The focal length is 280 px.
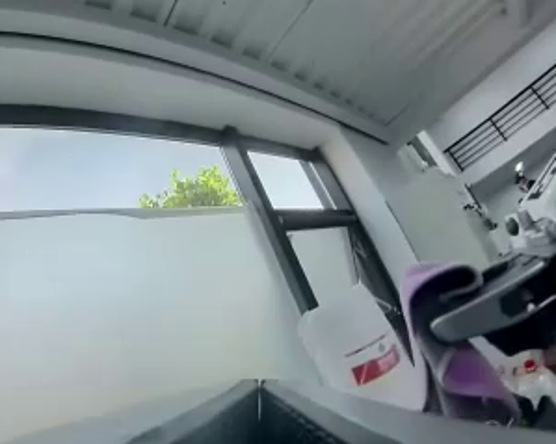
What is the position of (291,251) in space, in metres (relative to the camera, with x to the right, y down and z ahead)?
(0.075, 0.169, 1.587)

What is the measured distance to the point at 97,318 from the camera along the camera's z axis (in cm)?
85.5

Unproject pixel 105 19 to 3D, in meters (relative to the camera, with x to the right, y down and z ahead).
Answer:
(-0.766, -0.948, 0.993)

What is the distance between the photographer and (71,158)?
1092 mm

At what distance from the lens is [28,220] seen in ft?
2.751

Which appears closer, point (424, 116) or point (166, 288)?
point (166, 288)

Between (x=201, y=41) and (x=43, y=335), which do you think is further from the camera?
(x=201, y=41)

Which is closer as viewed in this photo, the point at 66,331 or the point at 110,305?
the point at 66,331

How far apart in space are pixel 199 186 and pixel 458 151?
6.210 metres

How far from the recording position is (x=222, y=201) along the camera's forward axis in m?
1.565

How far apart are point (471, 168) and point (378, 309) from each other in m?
6.143

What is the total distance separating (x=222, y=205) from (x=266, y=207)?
263mm

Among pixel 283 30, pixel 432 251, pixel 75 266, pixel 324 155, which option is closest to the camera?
pixel 75 266

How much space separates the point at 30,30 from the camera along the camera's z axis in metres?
0.807

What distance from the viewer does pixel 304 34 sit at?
1.781 m

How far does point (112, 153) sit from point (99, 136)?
0.125 meters

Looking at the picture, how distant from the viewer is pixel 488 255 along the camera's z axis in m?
1.787

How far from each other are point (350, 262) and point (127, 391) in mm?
1747

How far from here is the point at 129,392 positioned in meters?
0.796

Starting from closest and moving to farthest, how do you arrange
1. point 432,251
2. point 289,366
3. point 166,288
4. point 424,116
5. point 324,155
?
1. point 166,288
2. point 289,366
3. point 432,251
4. point 324,155
5. point 424,116

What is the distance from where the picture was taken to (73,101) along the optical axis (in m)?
1.167

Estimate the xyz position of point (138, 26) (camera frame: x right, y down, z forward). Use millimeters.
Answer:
(-655, -965, 1118)

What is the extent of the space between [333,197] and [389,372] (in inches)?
70.33
